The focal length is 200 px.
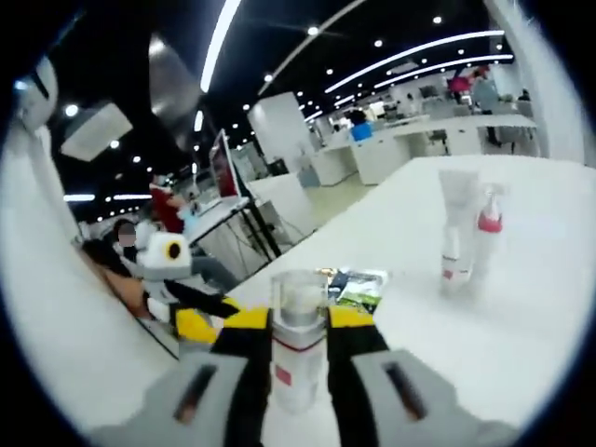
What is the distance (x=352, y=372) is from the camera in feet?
0.172

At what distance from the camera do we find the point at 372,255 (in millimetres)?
418

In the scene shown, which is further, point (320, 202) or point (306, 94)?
point (306, 94)

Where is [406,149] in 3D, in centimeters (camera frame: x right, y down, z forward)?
(153.9, -103.5, 237.1)

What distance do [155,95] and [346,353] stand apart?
99.7 centimetres

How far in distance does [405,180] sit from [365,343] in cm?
83.9

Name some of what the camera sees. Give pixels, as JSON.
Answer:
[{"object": "clear-capped bottle", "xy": [298, 345]}]

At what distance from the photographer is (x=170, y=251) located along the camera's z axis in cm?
21.6

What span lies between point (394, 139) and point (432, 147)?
954 mm

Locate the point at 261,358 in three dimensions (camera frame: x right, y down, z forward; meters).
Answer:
(-0.016, 0.057, 0.065)

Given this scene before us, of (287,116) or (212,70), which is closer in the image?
(212,70)

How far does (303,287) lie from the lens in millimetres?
97

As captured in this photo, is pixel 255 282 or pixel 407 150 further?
pixel 407 150

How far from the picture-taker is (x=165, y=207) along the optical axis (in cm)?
150.7

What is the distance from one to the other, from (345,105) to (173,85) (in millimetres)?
5577

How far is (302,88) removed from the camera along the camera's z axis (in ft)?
13.623

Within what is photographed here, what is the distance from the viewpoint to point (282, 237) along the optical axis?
222.9cm

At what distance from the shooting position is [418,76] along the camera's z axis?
3241mm
